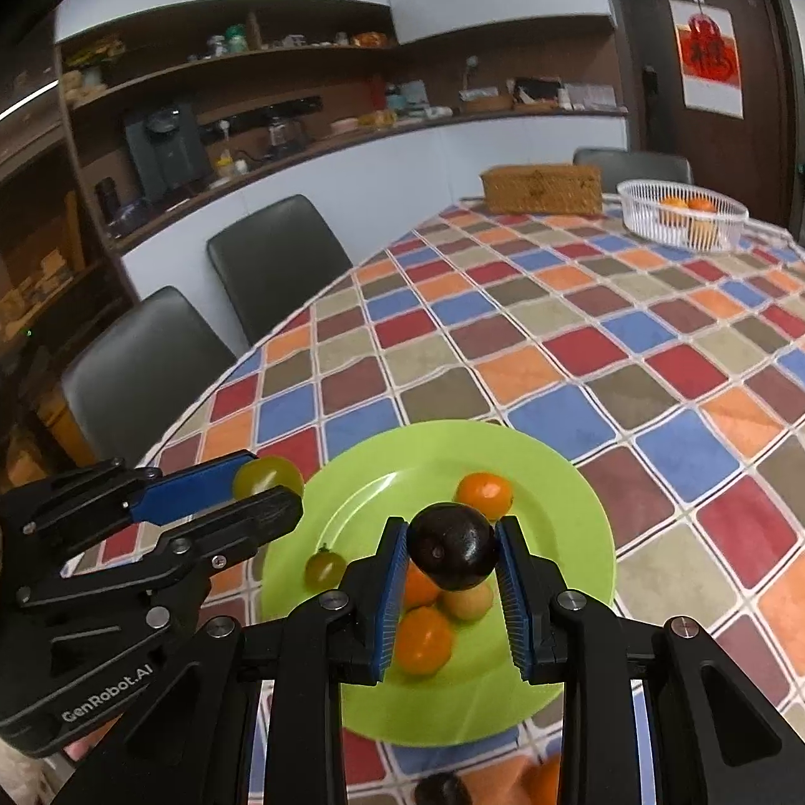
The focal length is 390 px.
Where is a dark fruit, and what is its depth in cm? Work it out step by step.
Pixel: (450, 541)
Endpoints: (420, 511), (486, 576)
Size in pixels = √((486 - 420)² + (576 - 511)²) = 93 px
Actual size ≈ 2.8 cm
Depth = focal length · actual size / size in pixels = 390 · 2.8 / 93 = 11.7 cm
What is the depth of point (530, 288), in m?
0.467
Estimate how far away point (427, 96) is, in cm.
156.7
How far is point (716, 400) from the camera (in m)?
0.282
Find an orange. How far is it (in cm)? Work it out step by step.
Pixel: (482, 490)
Endpoints: (462, 480), (510, 507)
Size in pixels = √((510 - 462)² + (507 - 480)²) = 55 px
Actual size ≈ 3.4 cm
Depth = focal length · actual size / size in pixels = 390 · 3.4 / 55 = 24.1 cm
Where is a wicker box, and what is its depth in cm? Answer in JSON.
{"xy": [561, 186], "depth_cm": 65.3}
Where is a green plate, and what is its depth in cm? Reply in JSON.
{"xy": [409, 468], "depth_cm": 27.7}
